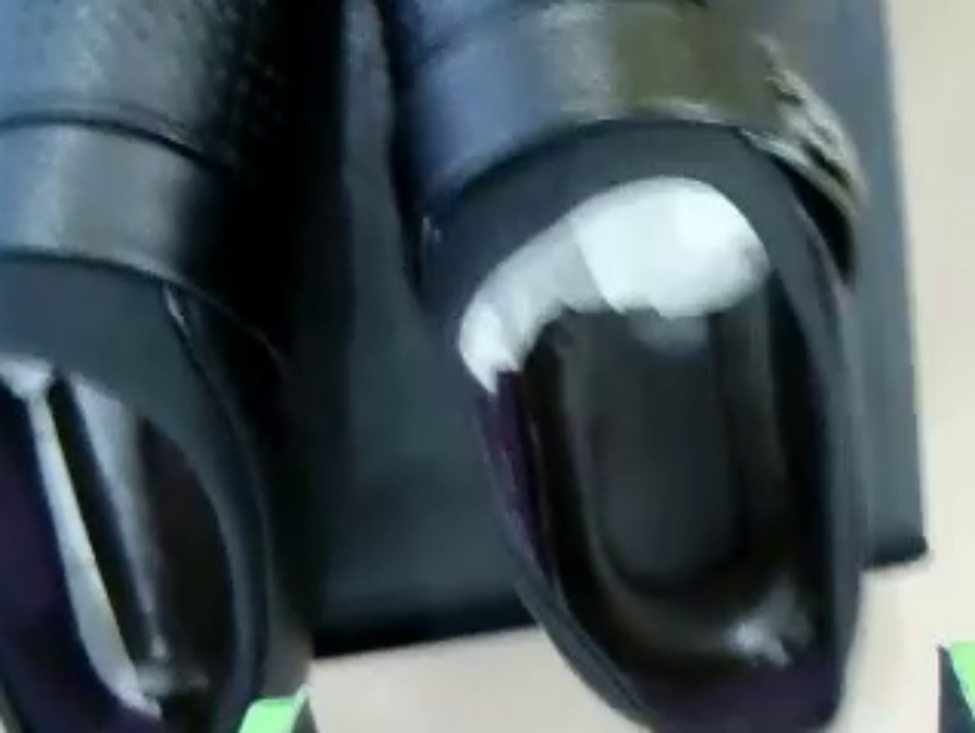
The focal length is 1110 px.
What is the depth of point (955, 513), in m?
0.342
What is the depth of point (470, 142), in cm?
15.9
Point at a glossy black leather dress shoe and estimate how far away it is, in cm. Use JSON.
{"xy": [633, 194], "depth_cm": 15.7}
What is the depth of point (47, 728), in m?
0.203
